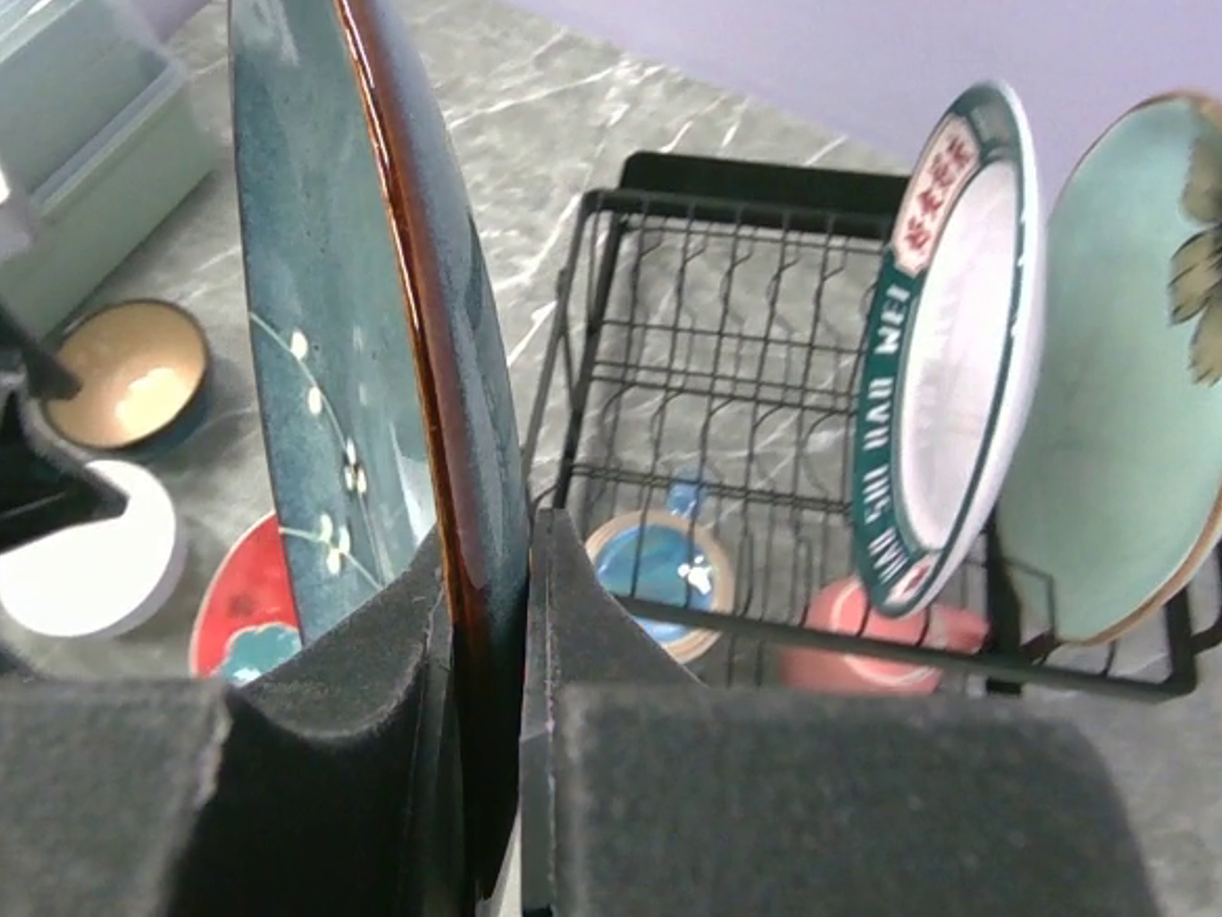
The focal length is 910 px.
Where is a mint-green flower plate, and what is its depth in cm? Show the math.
Position in the image: (1156, 331)
Edge pixels: (1102, 639), (1203, 96)
Span in the image = sqrt((1203 - 1102)**2 + (639 - 96)**2) = 552 px
Real span ~ 17.9 cm
Distance from the camera = focal length * real span / span in the image = 910 * 17.9 / 552 = 29.5 cm
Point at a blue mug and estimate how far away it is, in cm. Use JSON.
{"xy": [660, 564], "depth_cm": 46.2}
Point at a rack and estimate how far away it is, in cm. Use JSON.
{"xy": [731, 312], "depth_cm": 69.8}
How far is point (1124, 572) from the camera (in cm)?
30.0
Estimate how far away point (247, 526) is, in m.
0.653
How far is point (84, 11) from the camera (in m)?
0.630
